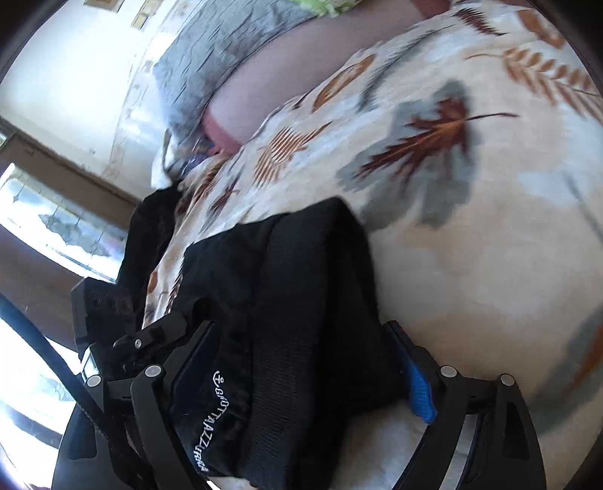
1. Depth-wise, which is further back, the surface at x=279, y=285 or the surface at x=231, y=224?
It would be the surface at x=231, y=224.
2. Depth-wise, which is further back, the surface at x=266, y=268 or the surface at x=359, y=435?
It would be the surface at x=266, y=268.
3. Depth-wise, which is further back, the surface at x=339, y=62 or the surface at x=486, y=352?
It would be the surface at x=339, y=62.
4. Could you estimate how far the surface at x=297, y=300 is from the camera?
Close to 10.7 centimeters.
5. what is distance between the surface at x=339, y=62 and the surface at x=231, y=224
My estimate is 43.3 centimeters.
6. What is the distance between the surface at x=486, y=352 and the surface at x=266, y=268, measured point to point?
11.6 centimeters or so.
